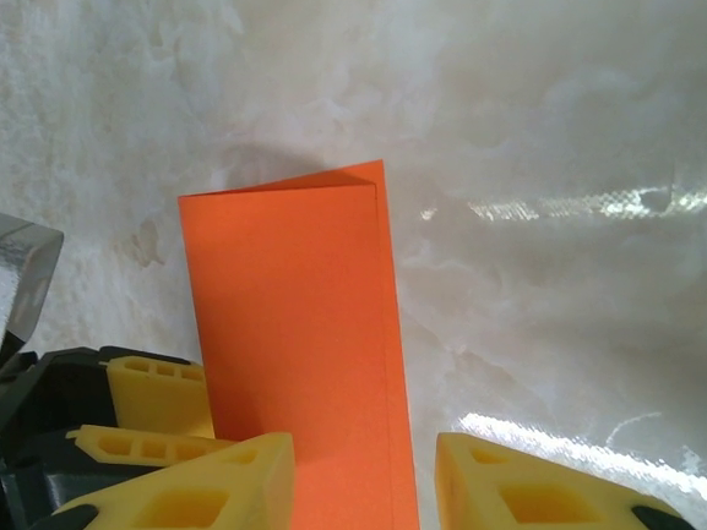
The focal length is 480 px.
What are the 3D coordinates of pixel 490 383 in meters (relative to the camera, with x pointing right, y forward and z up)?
(0.036, 0.124, -0.031)

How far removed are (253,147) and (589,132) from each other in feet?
0.405

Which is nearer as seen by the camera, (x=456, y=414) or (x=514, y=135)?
(x=514, y=135)

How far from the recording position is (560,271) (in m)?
0.107

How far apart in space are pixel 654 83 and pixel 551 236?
0.116 feet

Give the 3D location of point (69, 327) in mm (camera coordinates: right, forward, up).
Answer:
(-252, 428, -56)

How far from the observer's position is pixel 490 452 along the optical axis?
0.079m

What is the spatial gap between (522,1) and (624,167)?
4.2 centimetres

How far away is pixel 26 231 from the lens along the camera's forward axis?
0.489ft

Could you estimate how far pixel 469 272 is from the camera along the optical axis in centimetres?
12.4

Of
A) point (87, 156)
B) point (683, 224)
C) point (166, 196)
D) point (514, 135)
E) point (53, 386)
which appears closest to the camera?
point (683, 224)

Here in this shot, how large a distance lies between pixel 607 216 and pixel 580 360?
0.107 feet

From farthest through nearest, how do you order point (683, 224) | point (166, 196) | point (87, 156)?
point (87, 156) → point (166, 196) → point (683, 224)

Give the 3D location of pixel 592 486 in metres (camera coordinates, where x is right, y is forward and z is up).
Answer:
(0.034, 0.066, -0.031)

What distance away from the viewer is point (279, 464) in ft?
0.263

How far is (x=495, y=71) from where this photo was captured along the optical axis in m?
0.110

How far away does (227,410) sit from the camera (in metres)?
0.171

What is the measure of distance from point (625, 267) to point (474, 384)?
0.050 meters

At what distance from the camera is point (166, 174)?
0.241m

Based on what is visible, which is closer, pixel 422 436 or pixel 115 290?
pixel 422 436

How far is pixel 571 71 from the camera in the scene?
0.324ft

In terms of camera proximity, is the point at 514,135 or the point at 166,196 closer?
the point at 514,135
